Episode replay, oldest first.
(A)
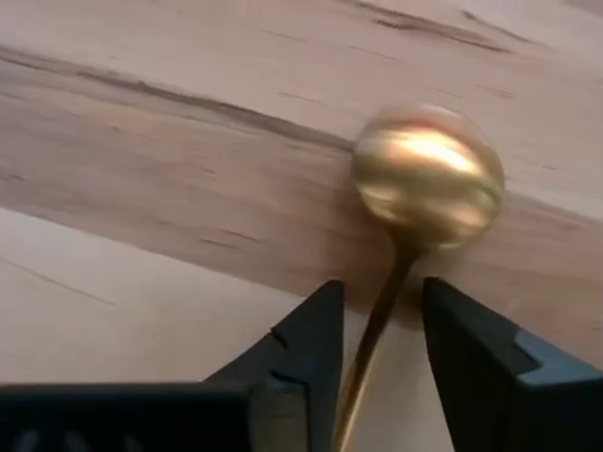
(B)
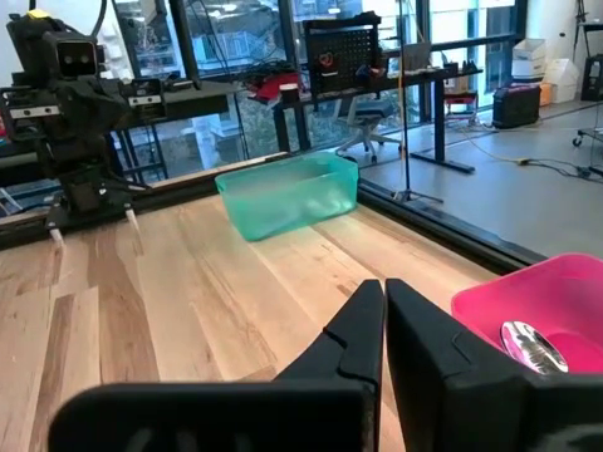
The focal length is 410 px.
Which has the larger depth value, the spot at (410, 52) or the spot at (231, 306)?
spot at (410, 52)
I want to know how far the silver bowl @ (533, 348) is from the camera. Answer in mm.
254
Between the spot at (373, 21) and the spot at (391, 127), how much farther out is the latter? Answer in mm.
1480
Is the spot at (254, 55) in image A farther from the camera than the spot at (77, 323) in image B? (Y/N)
N.
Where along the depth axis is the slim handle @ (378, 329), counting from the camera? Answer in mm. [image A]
101
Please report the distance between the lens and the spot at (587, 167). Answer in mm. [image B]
2811
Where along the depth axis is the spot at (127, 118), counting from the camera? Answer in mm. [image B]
567
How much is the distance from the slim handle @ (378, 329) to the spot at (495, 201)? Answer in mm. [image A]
42
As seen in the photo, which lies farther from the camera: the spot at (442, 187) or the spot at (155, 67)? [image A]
spot at (155, 67)
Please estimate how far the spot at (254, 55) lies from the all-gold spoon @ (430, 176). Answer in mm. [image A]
56
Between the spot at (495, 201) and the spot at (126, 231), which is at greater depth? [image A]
spot at (126, 231)
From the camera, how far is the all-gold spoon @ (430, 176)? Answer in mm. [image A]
88
